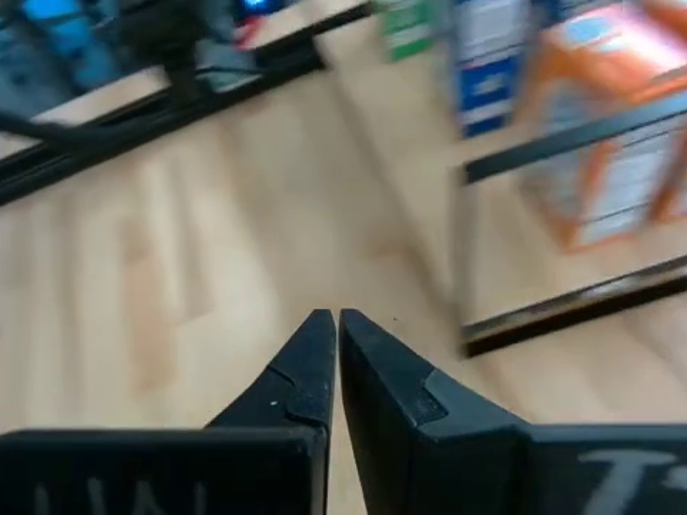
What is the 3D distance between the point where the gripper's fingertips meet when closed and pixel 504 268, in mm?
234

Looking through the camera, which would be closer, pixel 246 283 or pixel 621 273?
pixel 621 273

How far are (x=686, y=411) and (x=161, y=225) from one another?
44.4 centimetres

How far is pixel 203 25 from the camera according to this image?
50.2 centimetres

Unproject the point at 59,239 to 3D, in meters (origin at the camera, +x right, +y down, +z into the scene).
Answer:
(-0.311, -0.020, 0.485)

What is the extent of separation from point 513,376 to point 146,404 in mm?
269

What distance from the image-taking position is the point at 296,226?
0.43 metres

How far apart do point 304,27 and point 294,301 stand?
1.301 ft

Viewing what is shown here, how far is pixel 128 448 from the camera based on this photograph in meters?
0.03

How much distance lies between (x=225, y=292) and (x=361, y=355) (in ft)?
1.11

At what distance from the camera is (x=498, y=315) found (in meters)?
0.30

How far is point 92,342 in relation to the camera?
396 millimetres

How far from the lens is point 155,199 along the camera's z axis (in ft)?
1.62

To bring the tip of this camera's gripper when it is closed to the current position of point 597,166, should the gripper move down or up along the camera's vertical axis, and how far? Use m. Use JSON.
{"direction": "up", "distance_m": 0.066}

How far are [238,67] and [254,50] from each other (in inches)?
1.53

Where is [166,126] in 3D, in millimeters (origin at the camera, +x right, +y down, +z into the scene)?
(-217, -161, 556)

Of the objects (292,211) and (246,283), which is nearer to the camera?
(246,283)

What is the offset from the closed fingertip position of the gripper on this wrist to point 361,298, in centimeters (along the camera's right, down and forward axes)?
(1.3, 1.4, 26.6)

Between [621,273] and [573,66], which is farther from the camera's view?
[621,273]

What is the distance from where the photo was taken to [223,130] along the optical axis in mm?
544

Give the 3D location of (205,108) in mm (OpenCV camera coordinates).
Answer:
(-170, -184, 560)

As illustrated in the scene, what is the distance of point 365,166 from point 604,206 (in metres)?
0.22

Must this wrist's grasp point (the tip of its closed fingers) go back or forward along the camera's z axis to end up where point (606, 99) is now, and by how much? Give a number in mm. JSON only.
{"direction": "forward", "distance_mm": 122}

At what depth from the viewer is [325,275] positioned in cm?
39.5

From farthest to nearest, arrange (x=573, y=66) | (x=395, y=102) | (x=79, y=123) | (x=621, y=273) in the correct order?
(x=79, y=123) → (x=395, y=102) → (x=621, y=273) → (x=573, y=66)

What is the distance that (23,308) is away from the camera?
0.43 meters

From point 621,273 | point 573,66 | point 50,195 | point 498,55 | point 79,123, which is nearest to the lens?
point 573,66
